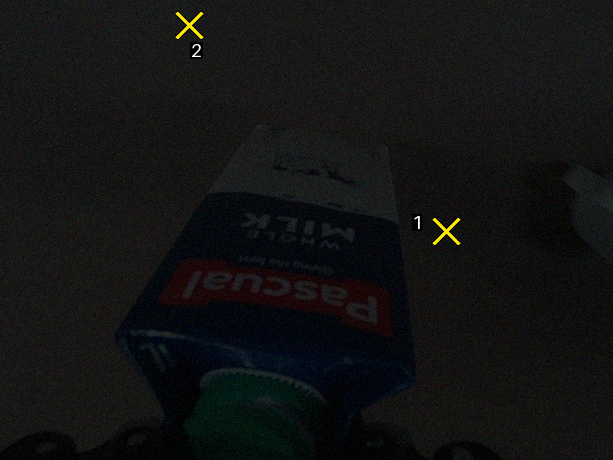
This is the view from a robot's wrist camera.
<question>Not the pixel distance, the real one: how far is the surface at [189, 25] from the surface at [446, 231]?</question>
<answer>About 29.4 cm.</answer>
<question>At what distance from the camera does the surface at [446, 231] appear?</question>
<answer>About 47.5 cm.</answer>
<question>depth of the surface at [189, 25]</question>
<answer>About 42.2 cm.</answer>
